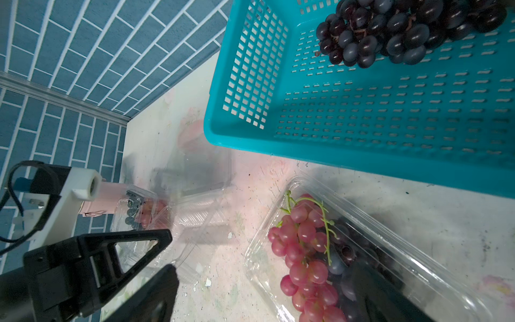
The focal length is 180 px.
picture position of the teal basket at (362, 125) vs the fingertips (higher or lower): Higher.
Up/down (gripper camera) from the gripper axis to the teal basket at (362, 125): Up.
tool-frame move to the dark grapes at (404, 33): 5.9 inches to the right, then 4.7 inches up, then 6.4 inches forward.
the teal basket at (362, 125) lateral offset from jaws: 5.1 inches to the right.
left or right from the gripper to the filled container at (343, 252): Right.
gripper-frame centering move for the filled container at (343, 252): 3.0 inches to the right, then 2.1 inches down.
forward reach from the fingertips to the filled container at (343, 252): 2.1 inches.
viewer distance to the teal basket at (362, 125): 9.0 inches.
